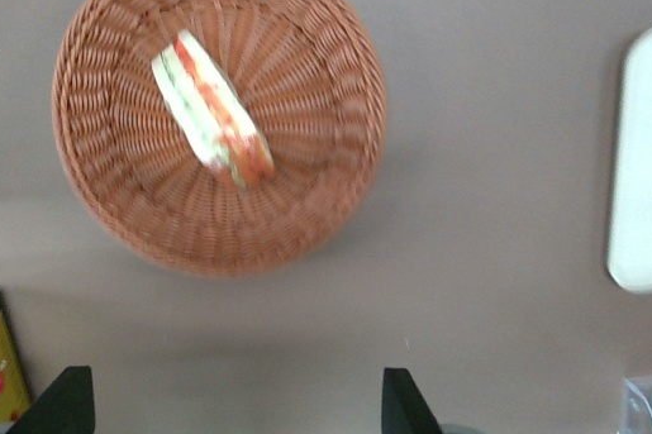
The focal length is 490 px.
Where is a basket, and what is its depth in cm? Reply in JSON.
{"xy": [112, 211], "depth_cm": 46.2}
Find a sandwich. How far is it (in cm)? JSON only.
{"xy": [212, 111], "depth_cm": 38.1}
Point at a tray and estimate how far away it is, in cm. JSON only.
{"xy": [648, 161], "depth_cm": 48.9}
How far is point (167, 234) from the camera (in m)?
0.483
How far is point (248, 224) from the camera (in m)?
0.500
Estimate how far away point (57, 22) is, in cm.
46.1
